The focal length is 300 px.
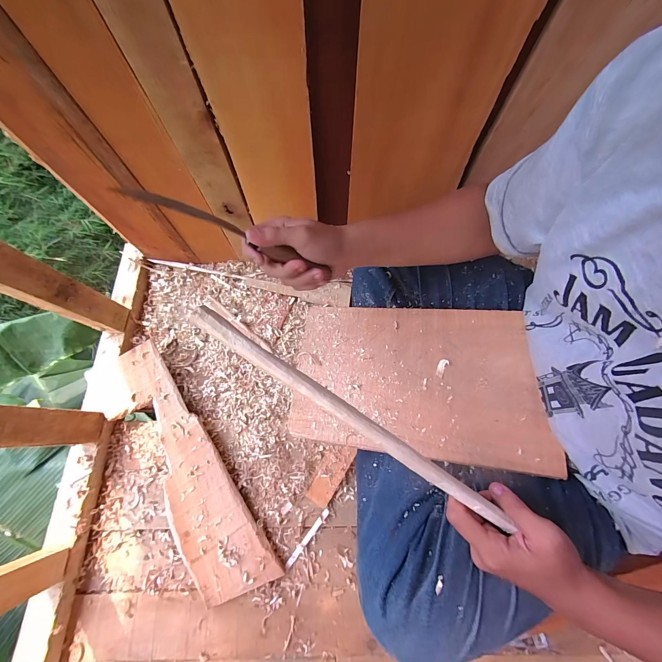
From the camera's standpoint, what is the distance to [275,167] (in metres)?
0.425

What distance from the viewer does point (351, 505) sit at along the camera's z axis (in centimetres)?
52.5

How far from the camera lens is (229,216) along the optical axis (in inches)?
20.54

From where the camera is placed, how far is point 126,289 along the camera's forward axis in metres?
0.619

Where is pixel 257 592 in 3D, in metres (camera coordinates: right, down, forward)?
(-0.118, 0.419, 0.476)

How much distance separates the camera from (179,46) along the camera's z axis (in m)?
0.286

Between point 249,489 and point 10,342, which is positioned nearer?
point 249,489

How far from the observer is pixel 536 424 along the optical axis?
0.346 metres

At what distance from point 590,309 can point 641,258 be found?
64 mm

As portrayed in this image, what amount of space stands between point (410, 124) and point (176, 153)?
30.9cm

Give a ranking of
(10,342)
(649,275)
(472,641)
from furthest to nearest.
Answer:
1. (10,342)
2. (472,641)
3. (649,275)

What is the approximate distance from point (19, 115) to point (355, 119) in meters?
0.389

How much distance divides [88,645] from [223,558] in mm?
234

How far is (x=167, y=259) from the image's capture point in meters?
0.635

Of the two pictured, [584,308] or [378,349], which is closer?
[584,308]

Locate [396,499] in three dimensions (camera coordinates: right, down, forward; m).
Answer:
(0.075, 0.192, 0.340)

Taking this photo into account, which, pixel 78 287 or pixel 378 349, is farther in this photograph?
pixel 78 287

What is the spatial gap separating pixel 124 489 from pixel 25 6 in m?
0.628

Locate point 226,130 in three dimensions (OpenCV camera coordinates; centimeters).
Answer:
(-13.0, -25.0, 37.0)

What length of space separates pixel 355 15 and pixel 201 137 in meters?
0.220

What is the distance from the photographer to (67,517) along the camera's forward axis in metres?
0.476

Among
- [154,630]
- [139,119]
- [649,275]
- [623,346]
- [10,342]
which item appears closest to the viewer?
[649,275]

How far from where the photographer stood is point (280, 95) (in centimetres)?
33.3
